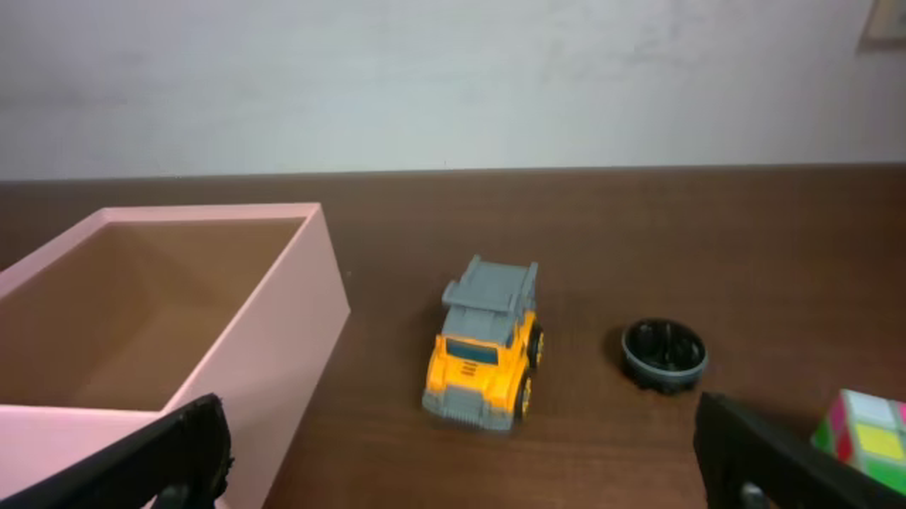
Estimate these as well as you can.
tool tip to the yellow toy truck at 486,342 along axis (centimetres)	14.7
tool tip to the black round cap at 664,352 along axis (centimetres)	17.4
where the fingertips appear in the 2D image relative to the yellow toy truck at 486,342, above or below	below
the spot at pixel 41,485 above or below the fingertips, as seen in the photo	below
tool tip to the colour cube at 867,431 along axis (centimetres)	8.1
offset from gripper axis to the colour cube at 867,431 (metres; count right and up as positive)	[0.185, -0.086]
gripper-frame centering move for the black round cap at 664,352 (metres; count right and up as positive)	[0.139, -0.112]
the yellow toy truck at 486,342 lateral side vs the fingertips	right
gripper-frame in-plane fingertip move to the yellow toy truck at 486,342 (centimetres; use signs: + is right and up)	[2.0, -8.5]
